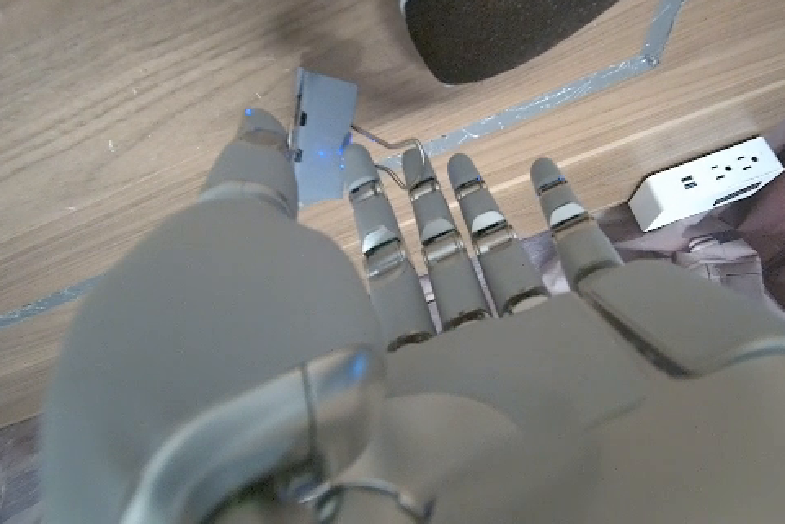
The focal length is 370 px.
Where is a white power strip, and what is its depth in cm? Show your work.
Pixel: (725, 175)
Opposite edges: (696, 158), (713, 206)
Span in the image = √((713 - 696)² + (206 - 158)²) = 51 px
Physical span ≈ 6.0 cm
Depth = focal length · physical span / span in the image = 370 · 6.0 / 51 = 43.5 cm
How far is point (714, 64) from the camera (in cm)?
28.0
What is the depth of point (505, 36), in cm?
15.9
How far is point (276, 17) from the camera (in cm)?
15.9
